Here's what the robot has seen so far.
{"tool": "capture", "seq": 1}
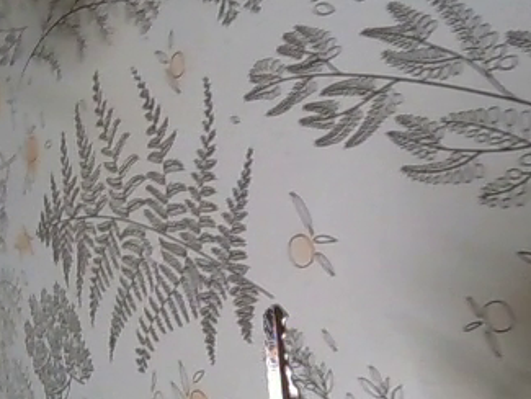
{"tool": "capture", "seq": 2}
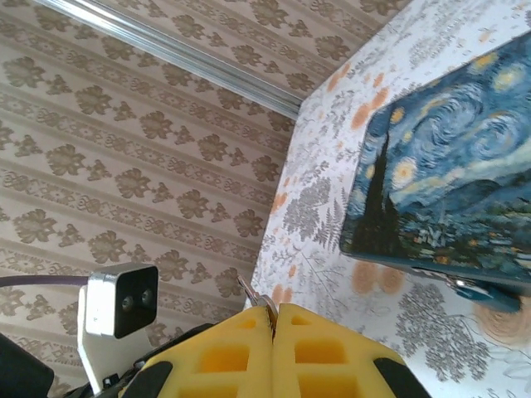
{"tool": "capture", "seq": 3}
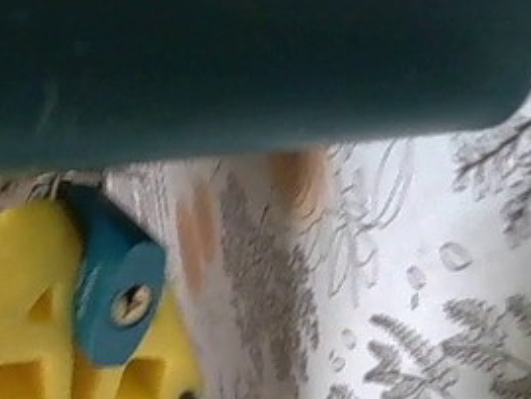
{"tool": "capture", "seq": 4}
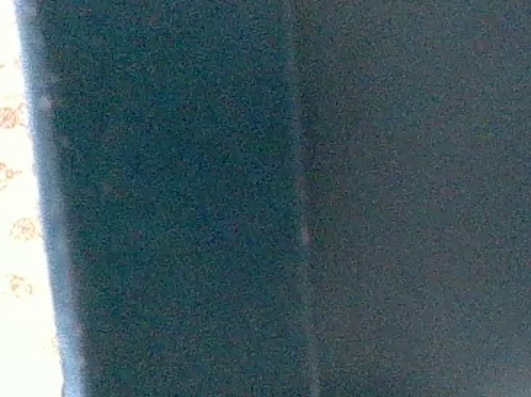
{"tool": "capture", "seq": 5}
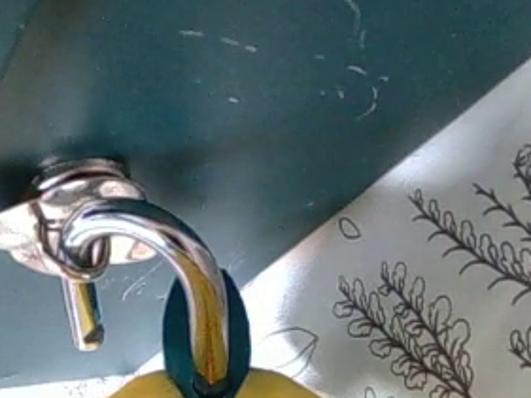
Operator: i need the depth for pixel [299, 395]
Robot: ~8.7 centimeters
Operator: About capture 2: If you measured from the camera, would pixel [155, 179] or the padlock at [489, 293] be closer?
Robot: the padlock at [489, 293]
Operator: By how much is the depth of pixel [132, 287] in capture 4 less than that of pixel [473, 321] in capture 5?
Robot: 4.5 centimeters
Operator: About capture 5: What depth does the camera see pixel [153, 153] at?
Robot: ~8.3 centimeters
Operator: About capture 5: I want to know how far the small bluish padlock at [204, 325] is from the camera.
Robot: ~8.9 centimeters
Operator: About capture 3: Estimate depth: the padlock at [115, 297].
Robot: ~13.2 centimeters
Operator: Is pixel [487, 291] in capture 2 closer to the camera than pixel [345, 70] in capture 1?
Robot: no
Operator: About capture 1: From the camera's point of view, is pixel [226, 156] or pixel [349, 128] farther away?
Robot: pixel [226, 156]
